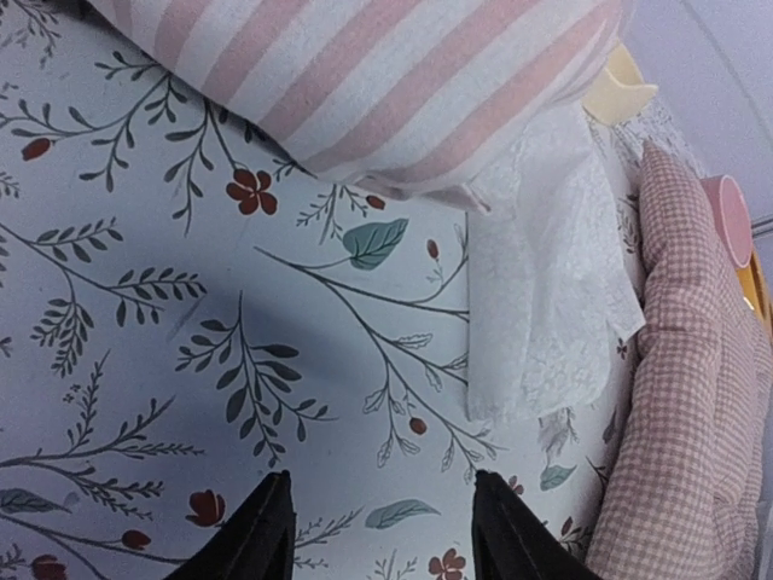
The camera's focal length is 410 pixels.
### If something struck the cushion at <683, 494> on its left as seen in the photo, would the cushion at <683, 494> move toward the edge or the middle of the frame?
The edge.

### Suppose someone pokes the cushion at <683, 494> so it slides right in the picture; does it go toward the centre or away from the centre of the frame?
Away from the centre.

